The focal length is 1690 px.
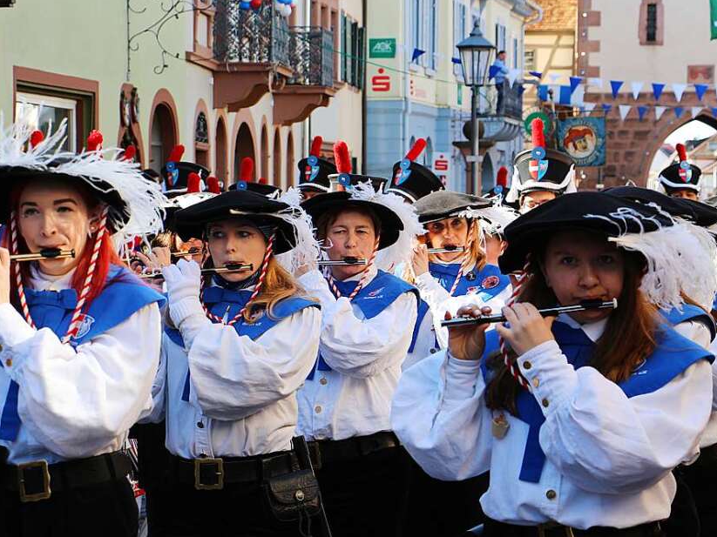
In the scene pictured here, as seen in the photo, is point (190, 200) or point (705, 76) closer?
point (190, 200)

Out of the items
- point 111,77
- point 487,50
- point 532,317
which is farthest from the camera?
point 487,50

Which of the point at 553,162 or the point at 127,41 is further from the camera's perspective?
the point at 127,41

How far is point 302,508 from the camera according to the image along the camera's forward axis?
6601mm

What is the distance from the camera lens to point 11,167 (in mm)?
5365

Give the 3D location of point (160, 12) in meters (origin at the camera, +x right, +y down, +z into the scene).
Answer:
(-2.58, -3.34, 21.99)

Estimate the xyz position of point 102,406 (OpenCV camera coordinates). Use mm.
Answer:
(-779, 421, 5118)

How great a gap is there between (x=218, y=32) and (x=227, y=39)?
182mm

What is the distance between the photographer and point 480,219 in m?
9.88

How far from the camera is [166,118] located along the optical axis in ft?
76.1

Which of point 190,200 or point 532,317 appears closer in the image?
point 532,317

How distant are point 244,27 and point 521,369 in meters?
21.4

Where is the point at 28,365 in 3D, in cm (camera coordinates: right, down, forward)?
(-98, 29, 502)

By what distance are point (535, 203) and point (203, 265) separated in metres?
3.86

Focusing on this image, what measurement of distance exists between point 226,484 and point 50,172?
1688 millimetres

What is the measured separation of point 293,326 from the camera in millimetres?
6642

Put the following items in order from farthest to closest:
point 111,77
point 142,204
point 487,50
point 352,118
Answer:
point 352,118 → point 487,50 → point 111,77 → point 142,204

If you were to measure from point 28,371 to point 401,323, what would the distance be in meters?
3.17

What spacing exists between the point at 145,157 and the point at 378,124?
22.5m

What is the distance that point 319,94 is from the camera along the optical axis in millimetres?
30023

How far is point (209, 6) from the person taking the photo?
24.7 m

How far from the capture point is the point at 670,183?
10.7 m

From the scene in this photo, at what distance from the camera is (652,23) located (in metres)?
46.5
